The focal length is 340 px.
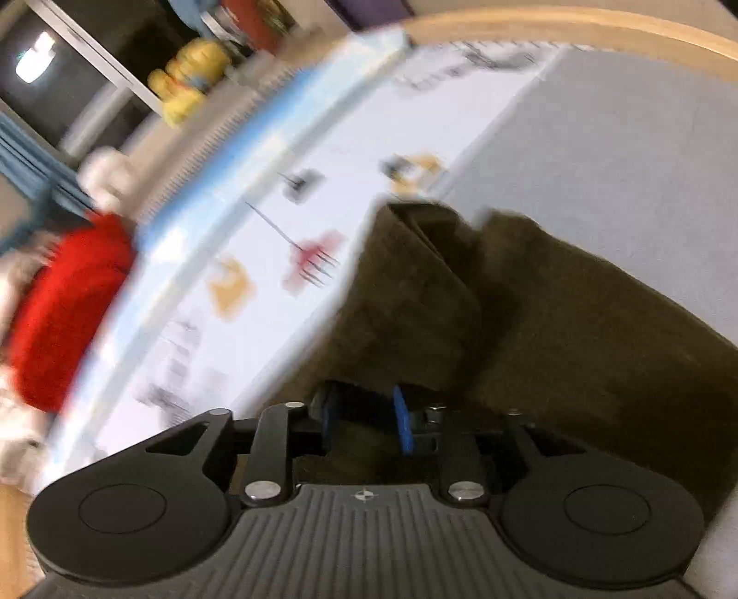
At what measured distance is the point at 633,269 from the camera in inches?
6.77

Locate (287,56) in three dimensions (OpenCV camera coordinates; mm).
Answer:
(-313, -962, 1013)

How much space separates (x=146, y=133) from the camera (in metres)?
1.425

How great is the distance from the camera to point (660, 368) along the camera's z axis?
5.22 inches

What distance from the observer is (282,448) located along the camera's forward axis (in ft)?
0.235

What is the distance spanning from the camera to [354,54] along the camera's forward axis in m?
0.602

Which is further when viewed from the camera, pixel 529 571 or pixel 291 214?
pixel 291 214

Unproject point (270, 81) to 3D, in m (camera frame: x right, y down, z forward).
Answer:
(-0.375, -0.863, 1.045)

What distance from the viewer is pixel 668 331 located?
139 mm

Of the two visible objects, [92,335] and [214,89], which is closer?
[92,335]

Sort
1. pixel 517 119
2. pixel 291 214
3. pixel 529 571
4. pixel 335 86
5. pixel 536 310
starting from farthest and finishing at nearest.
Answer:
pixel 335 86 → pixel 291 214 → pixel 517 119 → pixel 536 310 → pixel 529 571

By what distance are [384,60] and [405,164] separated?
0.371 metres

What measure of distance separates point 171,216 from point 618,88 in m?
0.975

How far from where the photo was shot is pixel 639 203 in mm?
184

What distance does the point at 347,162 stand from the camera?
414 mm

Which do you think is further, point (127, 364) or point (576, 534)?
point (127, 364)

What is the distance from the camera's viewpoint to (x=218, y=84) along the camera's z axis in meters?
1.022

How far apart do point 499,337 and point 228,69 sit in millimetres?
1405

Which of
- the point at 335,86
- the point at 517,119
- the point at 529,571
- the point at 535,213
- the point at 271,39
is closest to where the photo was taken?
the point at 529,571

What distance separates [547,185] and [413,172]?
142mm

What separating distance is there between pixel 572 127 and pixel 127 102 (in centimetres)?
222.6

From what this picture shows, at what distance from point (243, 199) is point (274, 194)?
3.42 inches

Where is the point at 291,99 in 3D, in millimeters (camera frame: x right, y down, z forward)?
(-212, -565, 777)
